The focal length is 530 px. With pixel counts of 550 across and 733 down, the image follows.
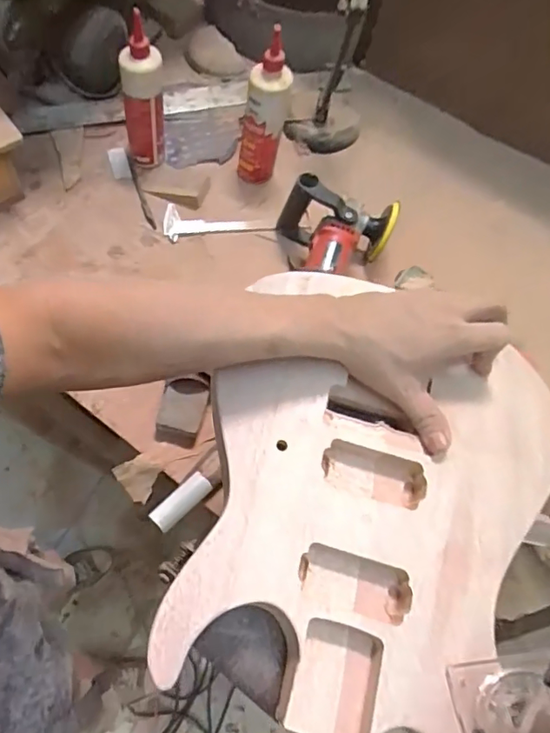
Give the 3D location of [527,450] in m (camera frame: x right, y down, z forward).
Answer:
(0.200, 0.073, 0.471)

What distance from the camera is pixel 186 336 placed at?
372 millimetres

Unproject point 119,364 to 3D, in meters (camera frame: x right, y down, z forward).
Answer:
(-0.112, 0.000, 0.360)

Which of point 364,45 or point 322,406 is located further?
point 364,45

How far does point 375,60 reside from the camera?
1174mm

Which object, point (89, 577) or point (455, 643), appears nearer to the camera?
point (455, 643)

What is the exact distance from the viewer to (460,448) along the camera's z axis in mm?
463

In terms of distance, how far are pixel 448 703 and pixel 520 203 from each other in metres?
0.931

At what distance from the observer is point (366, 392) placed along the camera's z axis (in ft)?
1.565

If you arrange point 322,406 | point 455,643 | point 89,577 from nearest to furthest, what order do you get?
point 455,643 → point 322,406 → point 89,577

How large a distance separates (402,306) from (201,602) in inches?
11.22

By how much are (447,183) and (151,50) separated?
585mm

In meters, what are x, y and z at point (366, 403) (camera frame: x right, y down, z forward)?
(0.074, 0.036, 0.481)

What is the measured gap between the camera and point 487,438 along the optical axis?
0.472 meters

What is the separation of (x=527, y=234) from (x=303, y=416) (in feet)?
2.532

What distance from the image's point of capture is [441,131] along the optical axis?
1157mm

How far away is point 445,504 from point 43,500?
1167 millimetres

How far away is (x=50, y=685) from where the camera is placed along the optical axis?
0.428 metres

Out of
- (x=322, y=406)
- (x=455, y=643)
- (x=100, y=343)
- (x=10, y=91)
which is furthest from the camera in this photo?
(x=10, y=91)

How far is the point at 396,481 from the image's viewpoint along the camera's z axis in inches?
18.05

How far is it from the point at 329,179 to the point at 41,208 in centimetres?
52.4

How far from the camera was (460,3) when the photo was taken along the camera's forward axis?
41.55 inches

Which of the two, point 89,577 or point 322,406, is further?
point 89,577
